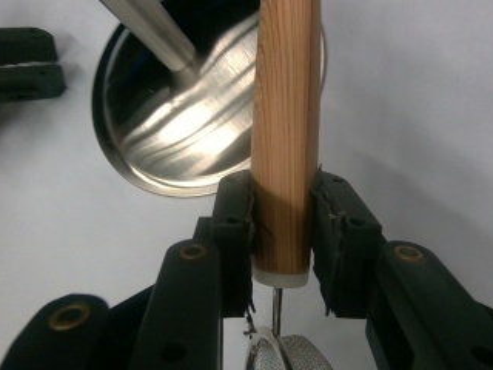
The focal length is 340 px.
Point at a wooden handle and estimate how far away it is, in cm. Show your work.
Location: (287, 116)
Edge pixels: (252, 140), (318, 145)
Size in the image = sqrt((318 - 252)^2 + (145 - 140)^2) = 66 px
Actual size: about 2.0 cm
Distance = focal length * actual size / size in the image = 340 * 2.0 / 66 = 10.3 cm
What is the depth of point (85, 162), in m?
0.214
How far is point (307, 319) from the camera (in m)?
0.153
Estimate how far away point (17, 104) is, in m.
0.247
